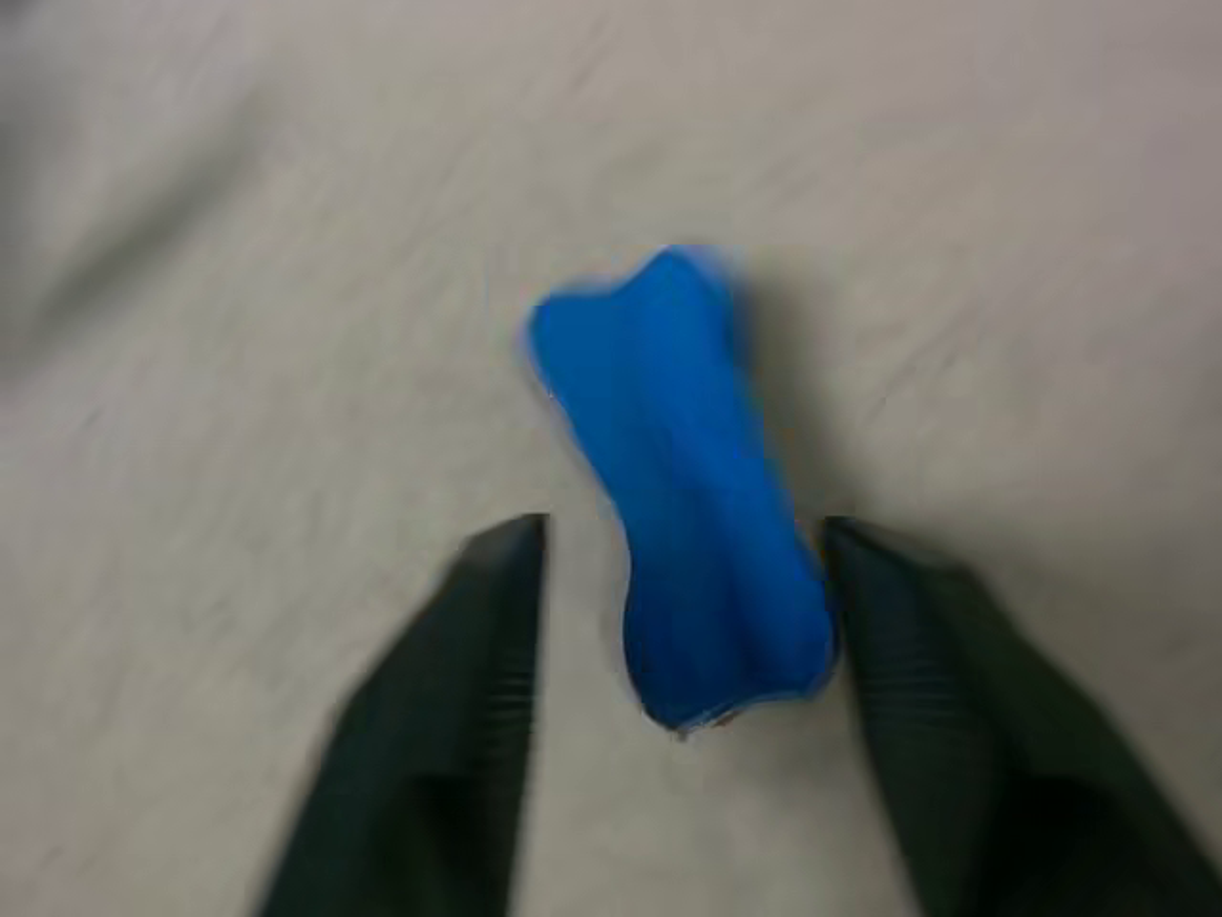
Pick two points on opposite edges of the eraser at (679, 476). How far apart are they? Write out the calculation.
True size ≈ 7.0 cm
Endpoints: (620, 281), (749, 705)
Apparent size = √((749 − 620)² + (705 − 281)²) = 443 px
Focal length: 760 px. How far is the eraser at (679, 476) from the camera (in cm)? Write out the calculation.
Distance = focal length × true size / apparent size = 760 × 7.0 / 443 = 12.0 cm
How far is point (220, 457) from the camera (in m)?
0.17
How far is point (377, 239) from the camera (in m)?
0.17
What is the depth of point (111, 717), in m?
0.15
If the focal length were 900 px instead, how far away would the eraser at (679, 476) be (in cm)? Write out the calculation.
Distance = focal length × true size / apparent size = 900 × 7.0 / 443 = 14.2 cm
